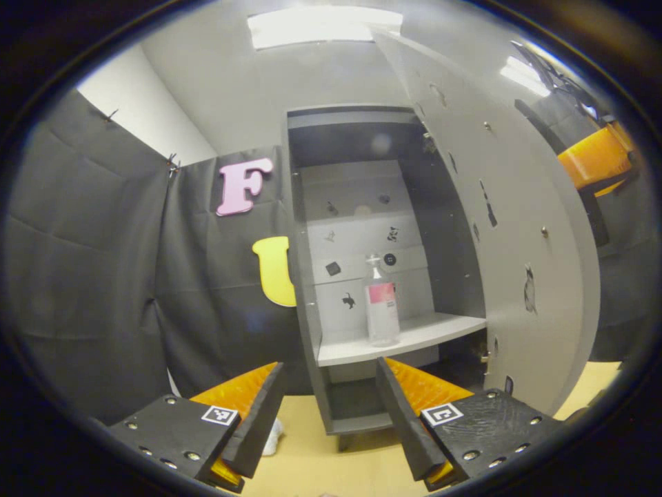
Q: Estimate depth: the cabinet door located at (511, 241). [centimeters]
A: I'd say 28.1 cm.
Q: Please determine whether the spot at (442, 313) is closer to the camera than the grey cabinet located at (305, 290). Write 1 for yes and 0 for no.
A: 0
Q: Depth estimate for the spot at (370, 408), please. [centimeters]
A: Its depth is about 39.1 cm.
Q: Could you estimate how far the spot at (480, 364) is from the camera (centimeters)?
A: Around 35.5 cm.
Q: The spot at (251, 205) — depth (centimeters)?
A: I'd estimate 103.3 cm.
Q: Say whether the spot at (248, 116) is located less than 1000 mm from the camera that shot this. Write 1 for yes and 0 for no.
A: 0
